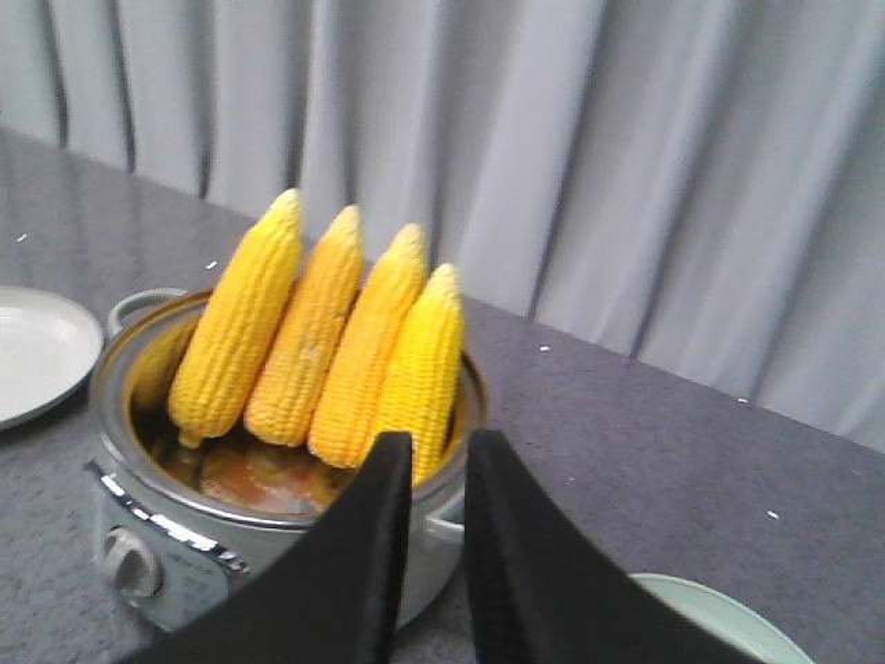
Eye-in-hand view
Across, is the corn at x=231, y=339 bigger than 11 centimetres? (Y/N)
N

How long is the corn at x=231, y=339 from one end to the other? A rough figure will do.
18 centimetres

What distance is there between the corn at x=231, y=339 and the small plate at x=50, y=338? A rough figure will do.
26 centimetres

Figure out whether the small plate at x=50, y=338 or the corn at x=231, y=339 is nearer the camera.
The corn

